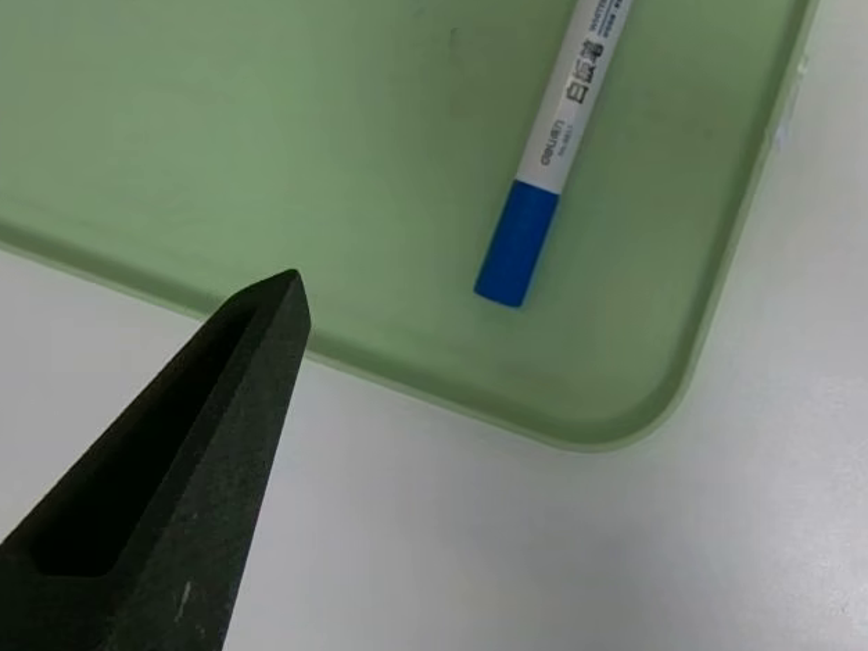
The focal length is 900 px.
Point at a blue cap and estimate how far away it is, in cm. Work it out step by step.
Location: (527, 211)
Edge pixels: (496, 302), (536, 187)
Apparent size = √((536 − 496)² + (302 − 187)²) = 122 px
True size ≈ 3.8 cm
Distance from the camera = focal length × true size ÷ apparent size = 900 × 3.8 ÷ 122 = 28.0 cm
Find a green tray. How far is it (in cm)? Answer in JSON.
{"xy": [157, 56], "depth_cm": 31.0}
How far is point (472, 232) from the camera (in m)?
0.297
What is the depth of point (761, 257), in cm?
28.6
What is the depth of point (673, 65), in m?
0.284
